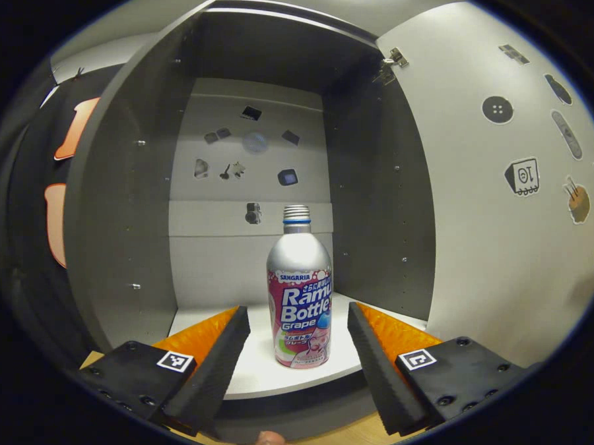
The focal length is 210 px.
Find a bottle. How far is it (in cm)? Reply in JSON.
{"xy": [299, 289], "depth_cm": 17.6}
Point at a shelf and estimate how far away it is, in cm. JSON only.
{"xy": [261, 368], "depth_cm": 16.8}
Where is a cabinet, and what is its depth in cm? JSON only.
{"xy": [139, 190], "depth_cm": 18.7}
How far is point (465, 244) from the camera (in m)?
0.183
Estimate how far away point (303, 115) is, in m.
0.507
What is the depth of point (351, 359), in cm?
17.7
